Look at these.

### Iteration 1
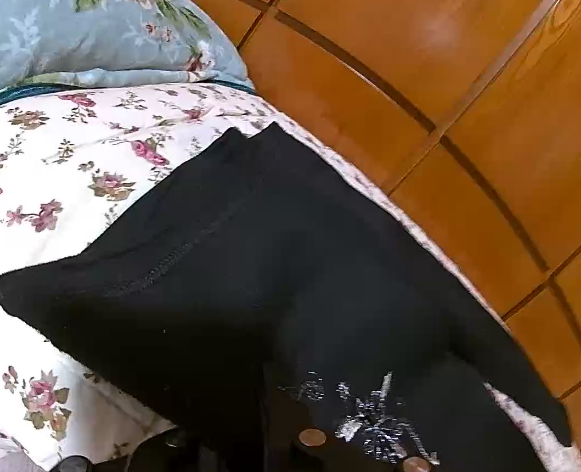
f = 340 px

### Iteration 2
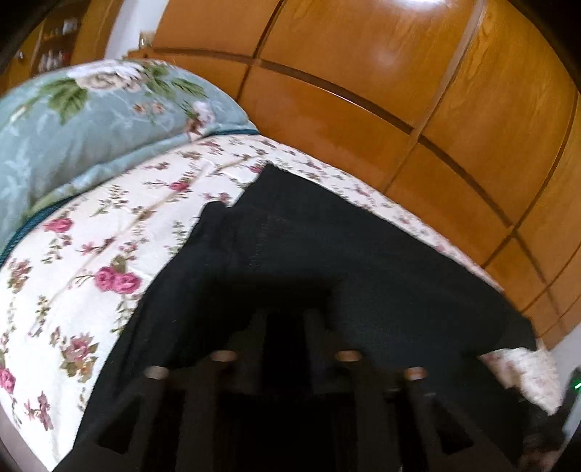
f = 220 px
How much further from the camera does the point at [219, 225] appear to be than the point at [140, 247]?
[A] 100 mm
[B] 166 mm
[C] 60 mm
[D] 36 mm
[D] 36 mm
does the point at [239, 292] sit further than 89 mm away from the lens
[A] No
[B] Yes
[B] Yes
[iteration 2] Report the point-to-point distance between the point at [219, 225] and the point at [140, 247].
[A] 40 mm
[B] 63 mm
[B] 63 mm
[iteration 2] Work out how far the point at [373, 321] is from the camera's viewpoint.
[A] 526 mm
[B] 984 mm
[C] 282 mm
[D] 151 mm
[D] 151 mm
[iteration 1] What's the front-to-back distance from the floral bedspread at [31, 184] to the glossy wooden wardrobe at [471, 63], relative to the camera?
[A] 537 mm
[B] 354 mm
[B] 354 mm
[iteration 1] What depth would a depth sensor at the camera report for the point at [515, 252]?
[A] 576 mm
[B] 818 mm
[A] 576 mm
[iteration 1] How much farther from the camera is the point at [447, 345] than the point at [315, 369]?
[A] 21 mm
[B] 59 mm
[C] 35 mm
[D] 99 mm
[D] 99 mm
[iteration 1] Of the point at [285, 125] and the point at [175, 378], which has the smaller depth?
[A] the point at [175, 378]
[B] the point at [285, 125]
[A] the point at [175, 378]
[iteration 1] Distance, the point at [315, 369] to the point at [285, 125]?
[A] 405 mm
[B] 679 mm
[A] 405 mm
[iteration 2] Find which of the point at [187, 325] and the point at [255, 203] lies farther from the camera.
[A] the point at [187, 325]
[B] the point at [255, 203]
[B] the point at [255, 203]
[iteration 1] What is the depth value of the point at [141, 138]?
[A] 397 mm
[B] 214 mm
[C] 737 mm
[B] 214 mm
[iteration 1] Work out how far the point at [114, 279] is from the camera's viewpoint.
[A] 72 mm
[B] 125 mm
[B] 125 mm
